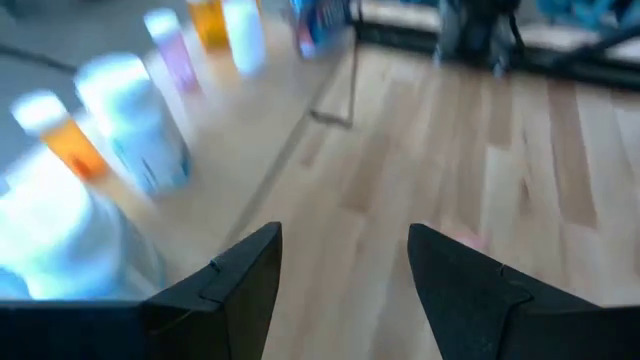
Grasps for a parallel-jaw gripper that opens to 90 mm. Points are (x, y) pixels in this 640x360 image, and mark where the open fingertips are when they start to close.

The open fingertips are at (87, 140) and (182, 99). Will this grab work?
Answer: Yes

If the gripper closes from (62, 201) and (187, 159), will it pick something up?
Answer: No

